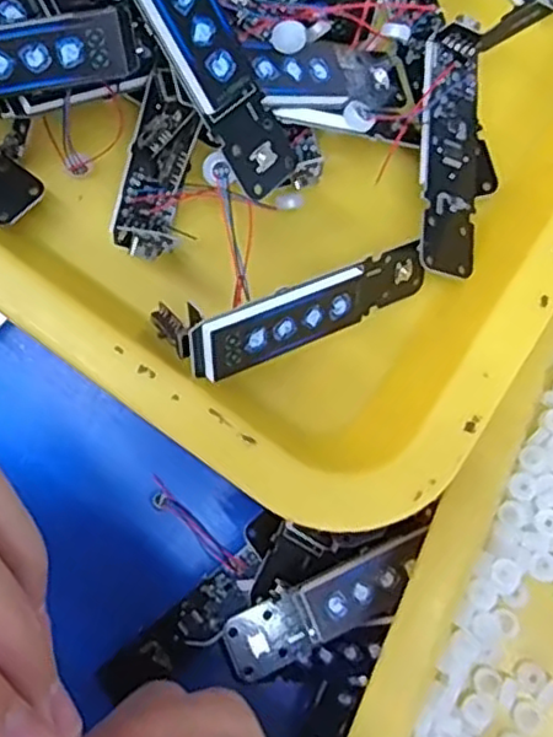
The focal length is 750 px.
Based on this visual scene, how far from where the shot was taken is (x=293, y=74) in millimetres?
194

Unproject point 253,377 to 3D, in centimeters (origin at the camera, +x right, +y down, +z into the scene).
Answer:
(-0.7, 0.2, 21.9)

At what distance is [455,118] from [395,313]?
63mm

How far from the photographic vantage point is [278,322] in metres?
0.198

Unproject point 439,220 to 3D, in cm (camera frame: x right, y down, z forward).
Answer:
(4.7, -4.4, 21.8)

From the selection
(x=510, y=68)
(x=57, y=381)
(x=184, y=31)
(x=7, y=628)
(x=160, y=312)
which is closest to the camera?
(x=7, y=628)

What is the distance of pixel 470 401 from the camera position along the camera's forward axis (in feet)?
0.652

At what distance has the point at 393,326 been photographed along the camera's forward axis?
0.732 feet

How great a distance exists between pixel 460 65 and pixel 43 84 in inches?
5.00

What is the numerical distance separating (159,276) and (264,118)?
5.9 centimetres

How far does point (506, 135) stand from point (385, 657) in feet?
0.534

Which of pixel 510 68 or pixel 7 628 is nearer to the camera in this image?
pixel 7 628

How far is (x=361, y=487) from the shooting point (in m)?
0.194

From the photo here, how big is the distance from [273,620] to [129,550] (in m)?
0.068

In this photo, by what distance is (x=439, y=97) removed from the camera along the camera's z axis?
0.728ft

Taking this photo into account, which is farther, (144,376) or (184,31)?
(144,376)

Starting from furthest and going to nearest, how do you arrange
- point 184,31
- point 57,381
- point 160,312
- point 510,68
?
point 57,381
point 510,68
point 160,312
point 184,31

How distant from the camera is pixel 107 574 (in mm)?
284

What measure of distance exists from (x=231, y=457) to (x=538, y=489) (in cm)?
11.6

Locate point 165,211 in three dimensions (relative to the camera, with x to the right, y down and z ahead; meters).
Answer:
(-0.033, -0.046, 0.215)

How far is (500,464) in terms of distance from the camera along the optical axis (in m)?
0.254

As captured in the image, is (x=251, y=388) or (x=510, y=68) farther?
(x=510, y=68)

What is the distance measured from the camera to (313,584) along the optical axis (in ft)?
0.808
